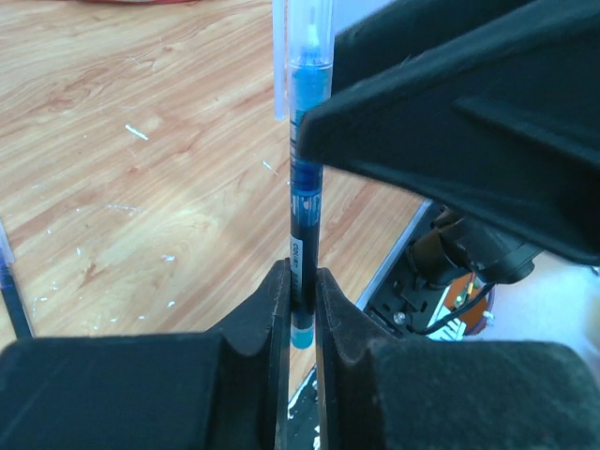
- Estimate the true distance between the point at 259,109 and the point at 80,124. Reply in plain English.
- The point at 80,124 lies at a distance from the point at 259,109 of about 7.9 inches.
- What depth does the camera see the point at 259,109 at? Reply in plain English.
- The camera depth at the point at 259,109 is 18.2 inches.
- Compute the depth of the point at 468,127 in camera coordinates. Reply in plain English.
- The point at 468,127 has a depth from the camera of 3.1 inches.
